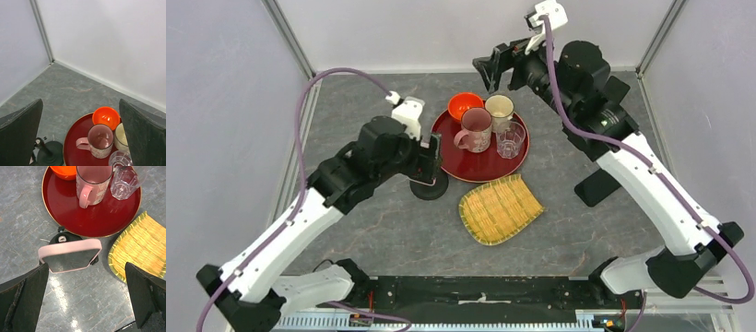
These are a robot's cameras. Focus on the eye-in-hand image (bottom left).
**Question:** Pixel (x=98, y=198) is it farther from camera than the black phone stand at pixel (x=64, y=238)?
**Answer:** yes

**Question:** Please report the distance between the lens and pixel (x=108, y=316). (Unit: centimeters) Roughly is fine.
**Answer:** 39 cm

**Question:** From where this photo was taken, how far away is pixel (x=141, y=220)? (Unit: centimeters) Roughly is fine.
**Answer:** 40 cm

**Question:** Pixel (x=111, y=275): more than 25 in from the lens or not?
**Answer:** no

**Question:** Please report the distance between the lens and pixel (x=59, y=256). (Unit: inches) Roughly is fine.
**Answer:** 6 in

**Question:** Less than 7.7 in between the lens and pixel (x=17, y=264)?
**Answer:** no

